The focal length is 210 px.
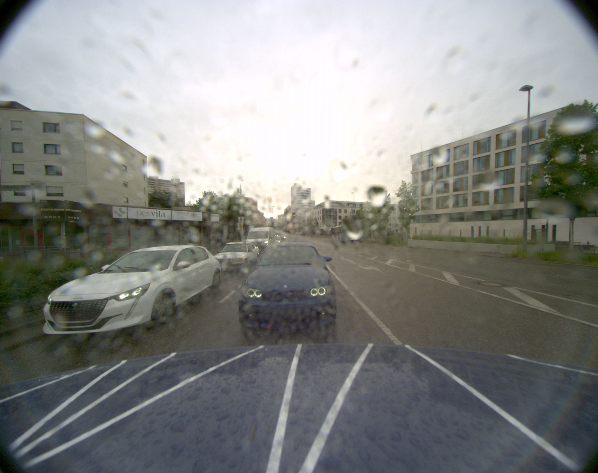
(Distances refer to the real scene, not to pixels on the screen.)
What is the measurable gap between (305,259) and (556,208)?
49.1 ft

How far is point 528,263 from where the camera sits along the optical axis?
10.7m

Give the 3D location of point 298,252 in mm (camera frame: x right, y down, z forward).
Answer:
(-48, 326, 5002)

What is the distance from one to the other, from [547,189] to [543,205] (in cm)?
97

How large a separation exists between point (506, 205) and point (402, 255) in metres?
36.9

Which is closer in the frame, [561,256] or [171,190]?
[561,256]

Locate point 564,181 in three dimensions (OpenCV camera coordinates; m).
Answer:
(13.17, -2.83, 10.46)

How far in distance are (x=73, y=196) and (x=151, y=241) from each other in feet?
68.6

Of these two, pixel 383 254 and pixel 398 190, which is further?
pixel 398 190

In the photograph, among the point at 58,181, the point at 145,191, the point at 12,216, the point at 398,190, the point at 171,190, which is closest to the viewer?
the point at 12,216

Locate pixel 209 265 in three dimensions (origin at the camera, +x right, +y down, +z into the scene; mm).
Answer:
(-2675, 792, 6195)

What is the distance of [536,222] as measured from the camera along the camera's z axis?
3475cm

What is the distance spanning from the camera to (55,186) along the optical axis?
27.4 metres

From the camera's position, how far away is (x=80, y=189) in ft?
91.6

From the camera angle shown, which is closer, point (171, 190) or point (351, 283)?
point (351, 283)

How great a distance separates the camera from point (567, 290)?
5888mm

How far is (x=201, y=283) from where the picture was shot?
5.55m

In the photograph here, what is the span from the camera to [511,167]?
120 ft

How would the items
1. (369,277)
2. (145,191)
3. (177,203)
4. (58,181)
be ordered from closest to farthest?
(369,277) → (58,181) → (145,191) → (177,203)

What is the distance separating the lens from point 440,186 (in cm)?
5031

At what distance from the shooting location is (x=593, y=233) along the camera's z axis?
30.7 meters

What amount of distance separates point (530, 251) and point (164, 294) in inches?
758

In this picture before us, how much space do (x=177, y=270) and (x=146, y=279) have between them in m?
0.58
